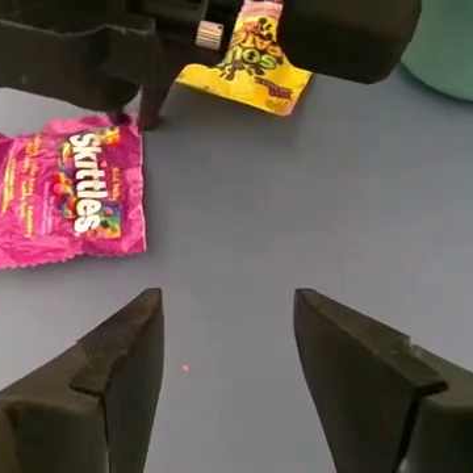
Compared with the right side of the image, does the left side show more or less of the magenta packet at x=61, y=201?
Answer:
more
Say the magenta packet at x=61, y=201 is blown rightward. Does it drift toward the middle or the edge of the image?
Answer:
the middle
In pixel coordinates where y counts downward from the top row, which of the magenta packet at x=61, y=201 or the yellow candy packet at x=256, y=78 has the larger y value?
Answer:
the magenta packet
